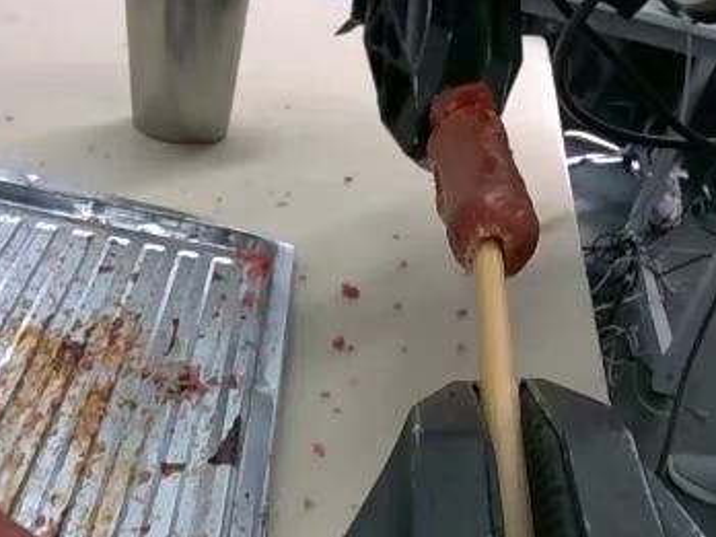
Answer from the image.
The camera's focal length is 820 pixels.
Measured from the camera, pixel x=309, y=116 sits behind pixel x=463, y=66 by 28.3 centimeters.
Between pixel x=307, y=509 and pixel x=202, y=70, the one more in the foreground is pixel x=307, y=509.
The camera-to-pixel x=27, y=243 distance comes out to 30.3 centimeters.
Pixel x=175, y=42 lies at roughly 40.2 centimeters from the camera.
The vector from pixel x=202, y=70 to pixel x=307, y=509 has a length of 26.0 centimeters.
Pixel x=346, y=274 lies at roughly 33.5 centimeters from the camera.
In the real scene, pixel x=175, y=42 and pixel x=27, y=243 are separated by 14.2 centimeters, point to point.
